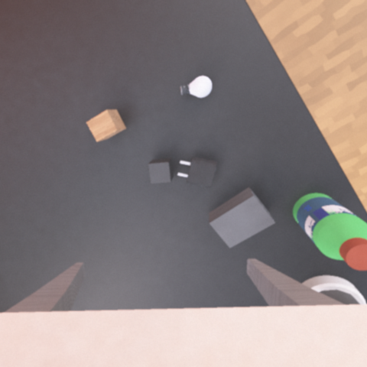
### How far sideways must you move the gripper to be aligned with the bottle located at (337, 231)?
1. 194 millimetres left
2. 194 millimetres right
2

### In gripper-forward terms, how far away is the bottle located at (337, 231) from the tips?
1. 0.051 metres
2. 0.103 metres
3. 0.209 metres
2

